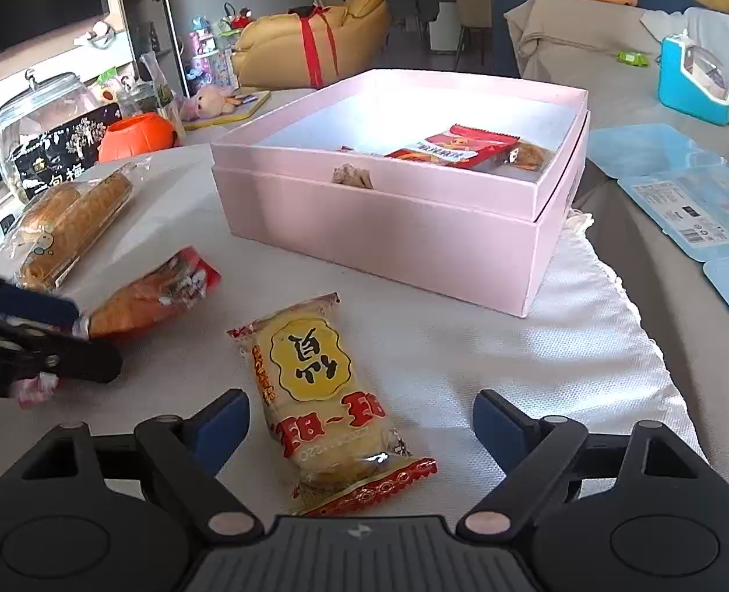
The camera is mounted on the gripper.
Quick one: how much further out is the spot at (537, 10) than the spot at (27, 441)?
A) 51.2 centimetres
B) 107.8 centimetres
B
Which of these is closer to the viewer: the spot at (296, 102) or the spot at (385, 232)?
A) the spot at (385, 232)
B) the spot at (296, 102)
A
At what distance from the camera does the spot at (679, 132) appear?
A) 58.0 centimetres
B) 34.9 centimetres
A
